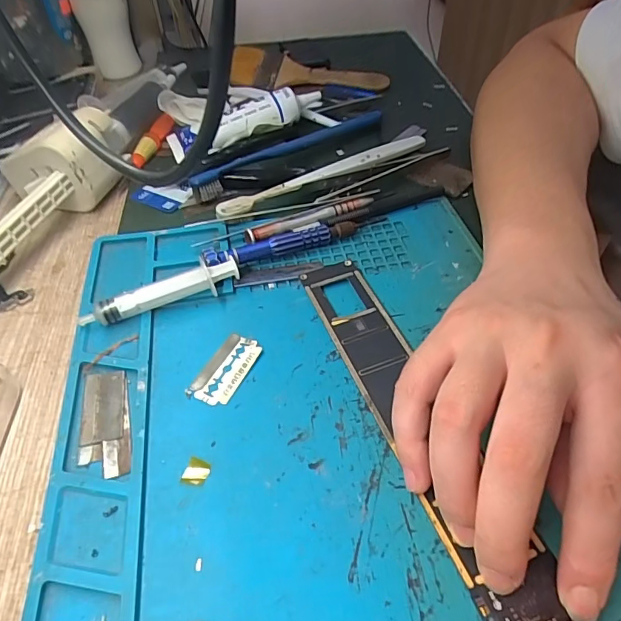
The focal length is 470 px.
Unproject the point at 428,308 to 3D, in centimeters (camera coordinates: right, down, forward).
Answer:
(6.8, -0.1, 26.9)

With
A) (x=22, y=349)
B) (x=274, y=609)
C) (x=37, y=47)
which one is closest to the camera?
(x=274, y=609)

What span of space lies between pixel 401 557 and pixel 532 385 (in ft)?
0.276

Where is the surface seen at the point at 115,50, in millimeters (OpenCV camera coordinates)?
(-214, -285, 515)

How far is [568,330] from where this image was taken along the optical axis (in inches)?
6.97

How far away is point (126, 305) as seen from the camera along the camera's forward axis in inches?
10.13

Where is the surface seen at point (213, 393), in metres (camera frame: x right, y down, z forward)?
(-0.048, 0.041, 0.235)

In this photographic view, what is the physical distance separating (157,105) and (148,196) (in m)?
0.105

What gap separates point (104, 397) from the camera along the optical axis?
0.766ft

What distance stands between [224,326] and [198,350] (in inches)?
0.80

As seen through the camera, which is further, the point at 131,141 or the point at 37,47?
the point at 37,47

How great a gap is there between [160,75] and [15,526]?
406 millimetres

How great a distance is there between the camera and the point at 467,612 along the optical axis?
170 mm

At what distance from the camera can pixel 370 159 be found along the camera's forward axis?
35.9cm

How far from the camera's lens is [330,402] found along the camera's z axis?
0.231m

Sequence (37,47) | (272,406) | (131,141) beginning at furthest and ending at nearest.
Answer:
(37,47), (131,141), (272,406)

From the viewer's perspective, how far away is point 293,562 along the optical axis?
183 mm

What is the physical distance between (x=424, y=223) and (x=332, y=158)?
0.383 ft

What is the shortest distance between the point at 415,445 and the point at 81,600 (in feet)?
0.461

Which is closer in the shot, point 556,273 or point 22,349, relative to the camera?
point 556,273

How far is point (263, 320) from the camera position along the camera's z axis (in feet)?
0.876

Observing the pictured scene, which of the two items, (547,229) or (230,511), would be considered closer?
(230,511)

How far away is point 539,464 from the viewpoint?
15.4cm
